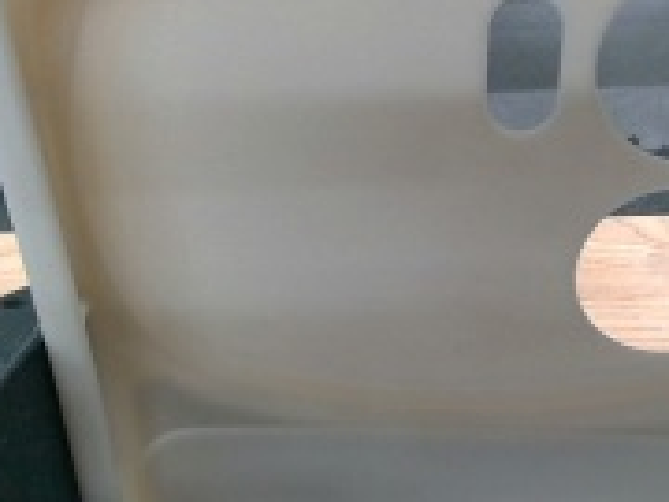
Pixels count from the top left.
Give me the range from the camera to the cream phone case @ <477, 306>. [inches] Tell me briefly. Close to 2.9 inches.
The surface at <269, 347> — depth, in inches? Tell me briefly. The depth is 3.1 inches.
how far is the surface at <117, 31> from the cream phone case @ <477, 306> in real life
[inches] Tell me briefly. ~1.5 inches
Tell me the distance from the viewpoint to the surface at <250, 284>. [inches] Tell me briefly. The depth is 3.0 inches.
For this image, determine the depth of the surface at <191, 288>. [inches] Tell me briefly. Somewhere near 3.0 inches.
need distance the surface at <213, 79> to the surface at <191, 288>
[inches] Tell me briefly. The distance is about 0.8 inches.
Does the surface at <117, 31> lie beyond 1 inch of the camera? Yes.
